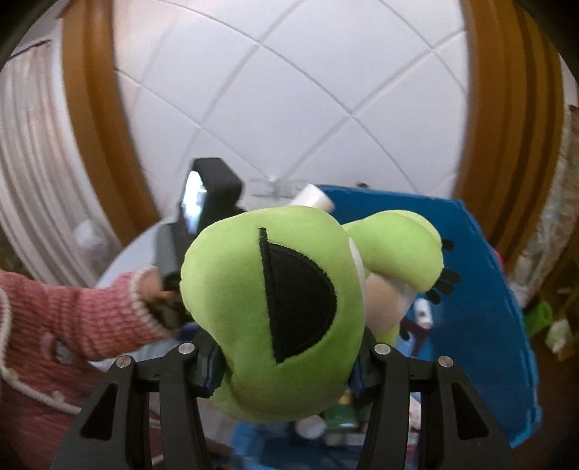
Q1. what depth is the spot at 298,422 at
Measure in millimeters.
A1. about 297 millimeters

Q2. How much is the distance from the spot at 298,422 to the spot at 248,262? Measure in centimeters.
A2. about 38.4 centimeters

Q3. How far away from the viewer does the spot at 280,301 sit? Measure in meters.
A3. about 0.075 meters

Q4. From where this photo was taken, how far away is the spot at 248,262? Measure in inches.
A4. about 3.0 inches

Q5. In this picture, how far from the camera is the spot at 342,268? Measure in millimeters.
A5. about 82 millimeters

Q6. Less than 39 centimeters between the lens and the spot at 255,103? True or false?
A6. false

